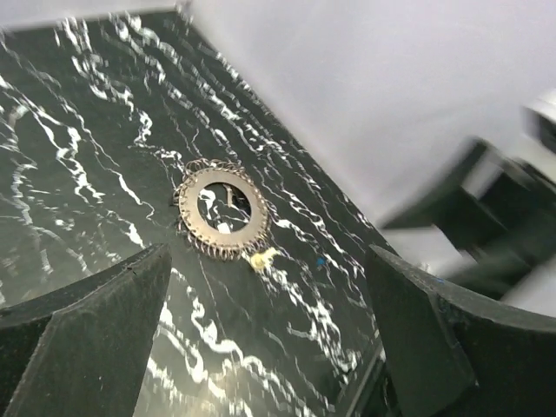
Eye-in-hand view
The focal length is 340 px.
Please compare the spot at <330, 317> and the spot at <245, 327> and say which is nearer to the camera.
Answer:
spot at <245, 327>
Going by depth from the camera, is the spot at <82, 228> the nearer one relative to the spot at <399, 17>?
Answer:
Yes
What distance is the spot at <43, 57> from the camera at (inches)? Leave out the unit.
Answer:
18.9
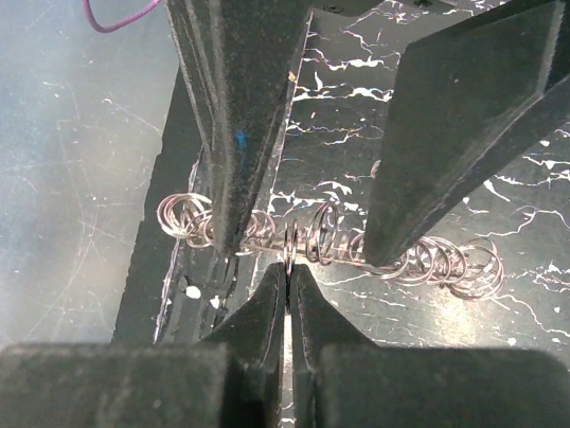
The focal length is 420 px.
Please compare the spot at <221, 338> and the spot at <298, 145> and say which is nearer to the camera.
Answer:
spot at <221, 338>
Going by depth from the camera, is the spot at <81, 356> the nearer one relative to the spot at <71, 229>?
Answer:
Yes
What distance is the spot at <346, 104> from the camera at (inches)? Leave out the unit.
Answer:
17.6
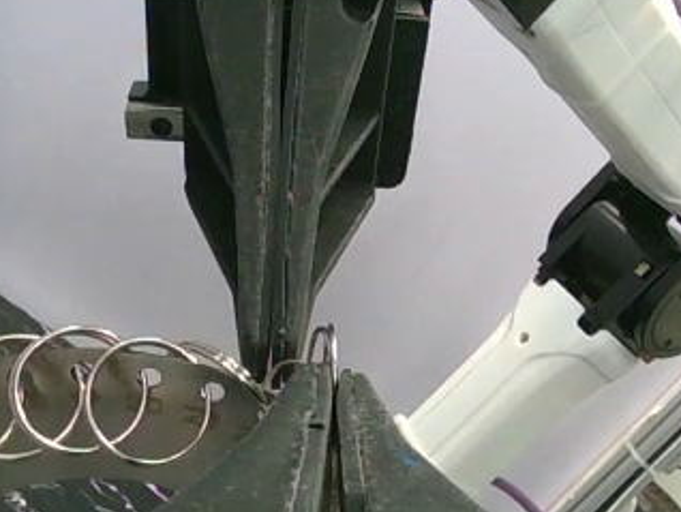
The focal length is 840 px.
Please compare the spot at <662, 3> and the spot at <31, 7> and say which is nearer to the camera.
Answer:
spot at <662, 3>
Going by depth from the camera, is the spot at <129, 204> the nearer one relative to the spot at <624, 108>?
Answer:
No
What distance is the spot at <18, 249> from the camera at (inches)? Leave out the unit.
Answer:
30.5
